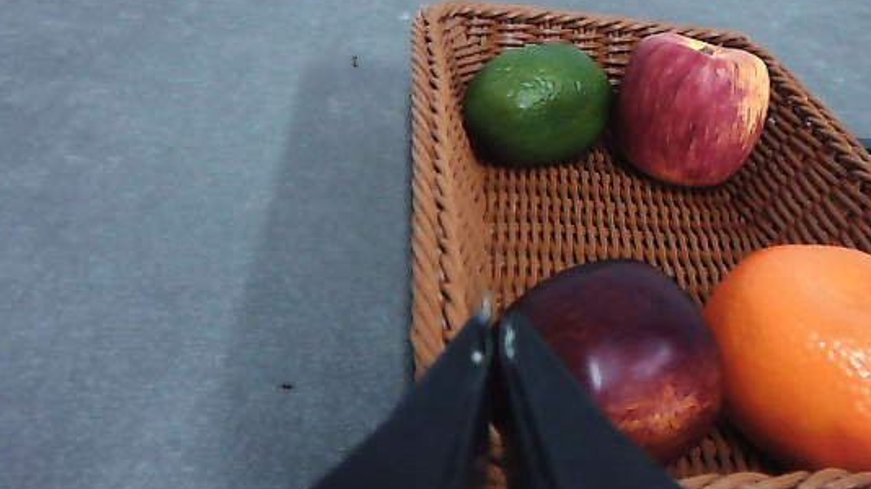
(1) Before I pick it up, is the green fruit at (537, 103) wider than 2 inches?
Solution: Yes.
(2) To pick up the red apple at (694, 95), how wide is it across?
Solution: Something like 2.7 inches.
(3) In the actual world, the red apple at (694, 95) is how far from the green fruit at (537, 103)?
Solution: About 2.8 inches.
